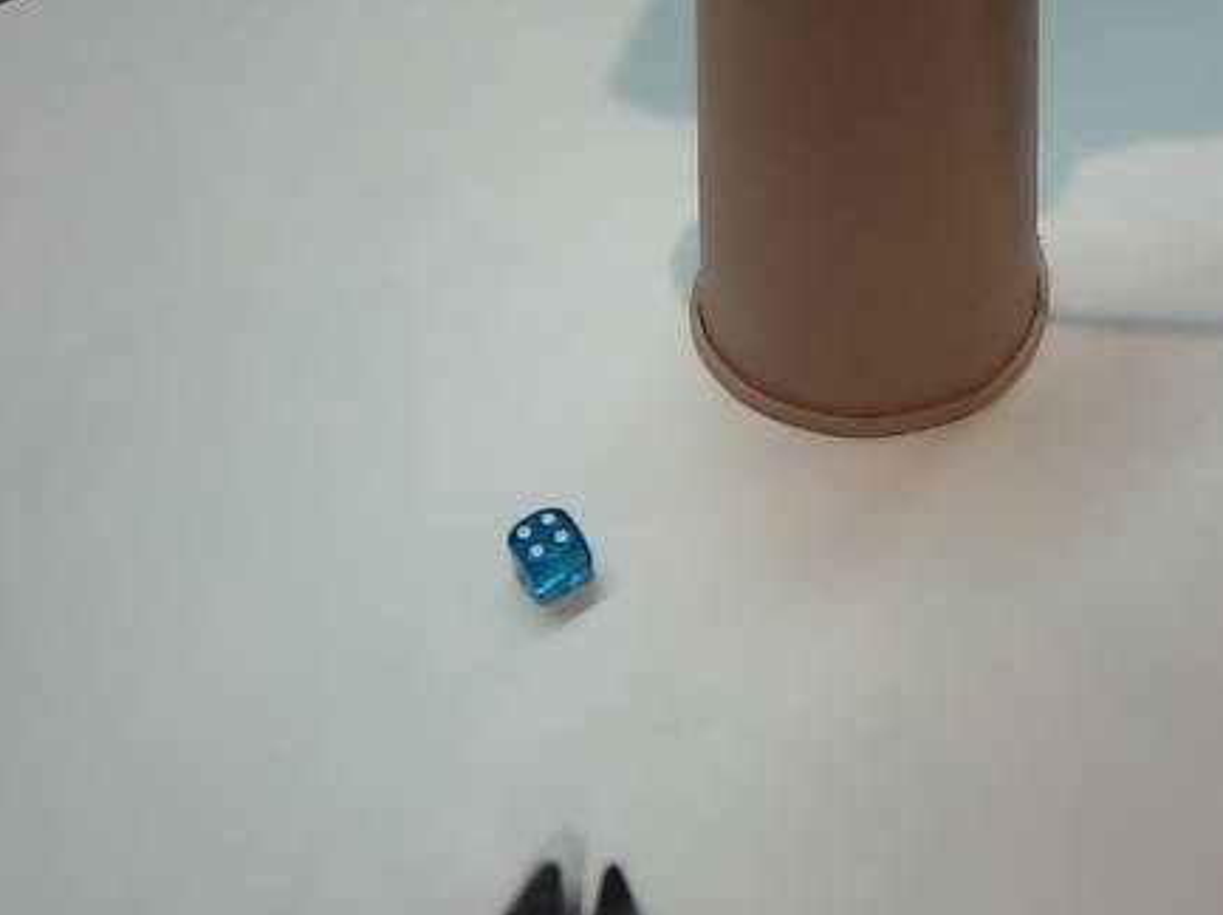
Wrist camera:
Question: Check whether the blue die at (x=552, y=557) measures more than 2.7 centimetres from side to side.
Answer: No.

